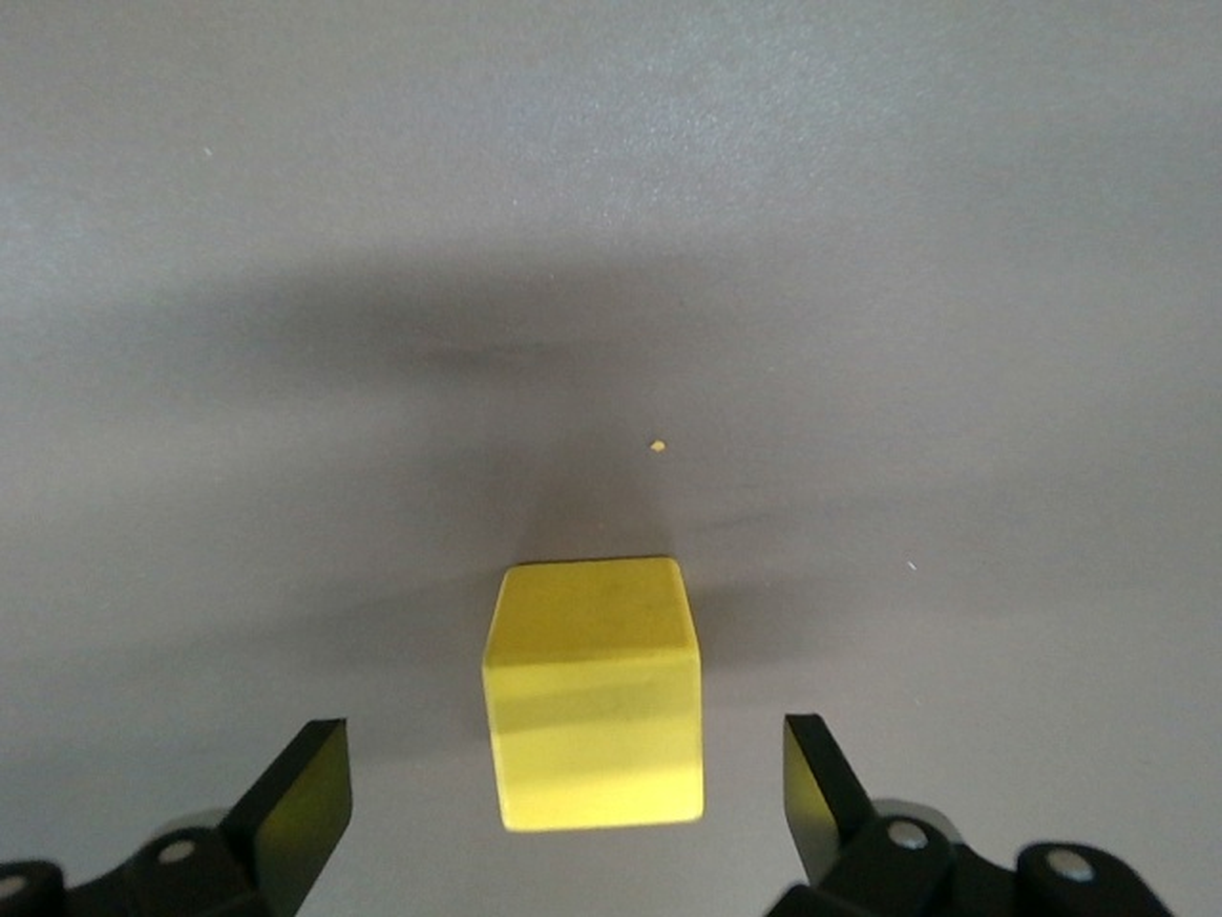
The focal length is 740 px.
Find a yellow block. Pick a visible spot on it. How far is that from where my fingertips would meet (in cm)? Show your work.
Where the fingertips would meet: at (566, 730), depth: about 16.4 cm
Yellow block: at (594, 694), depth: about 17.0 cm
Forward = object depth - fingertip depth = 17.0 - 16.4 = 0.6 cm
Right of the fingertips: about 0.6 cm
Down from the fingertips: about -0.6 cm
Total distance = sqrt(forward^2 + right^2 + down^2) = sqrt(0.6^2 + 0.6^2 + (-0.6)^2) = 1.0 cm
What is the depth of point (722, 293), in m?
0.190
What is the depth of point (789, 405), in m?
0.200
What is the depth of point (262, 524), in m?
0.206
